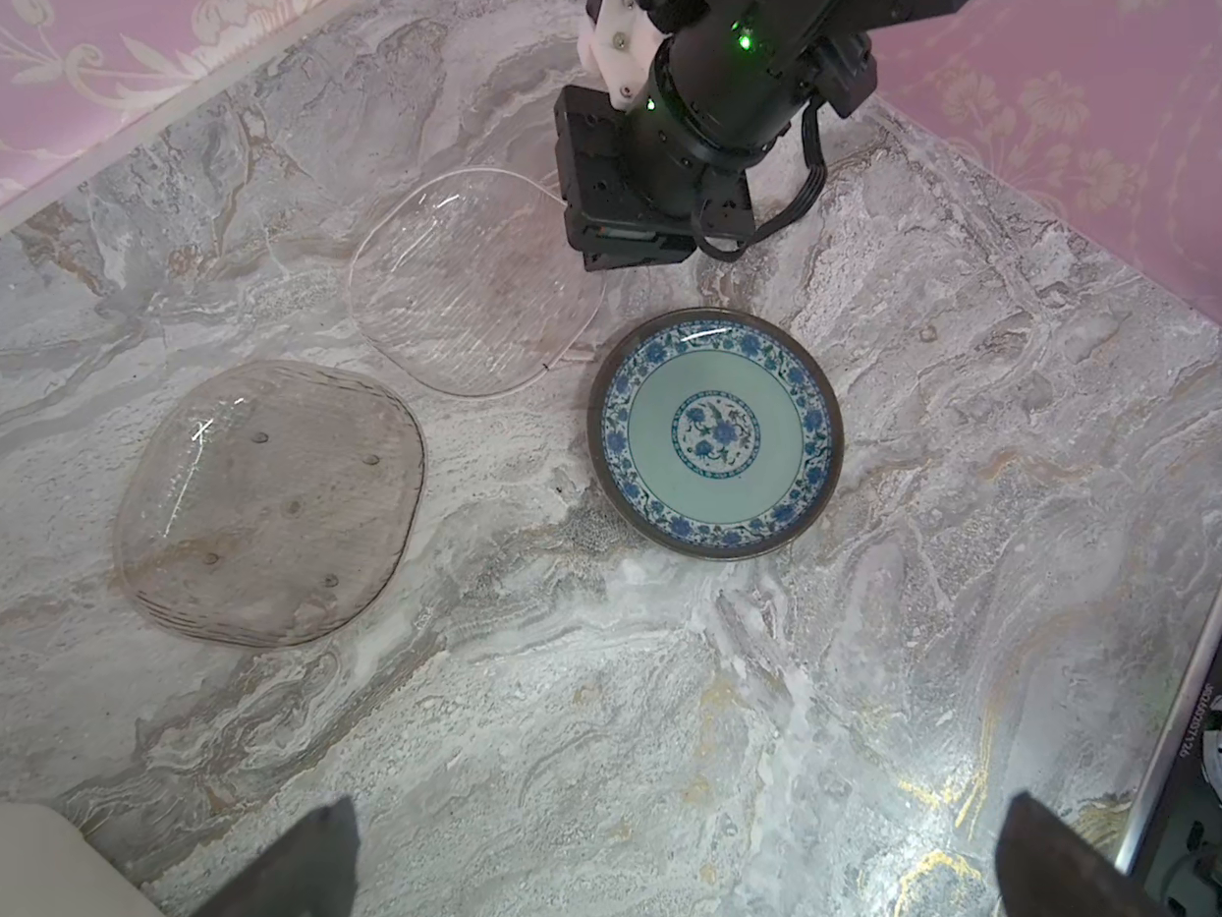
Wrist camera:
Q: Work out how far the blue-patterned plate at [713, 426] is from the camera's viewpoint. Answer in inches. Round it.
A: 16
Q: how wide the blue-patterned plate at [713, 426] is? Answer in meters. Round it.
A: 0.15
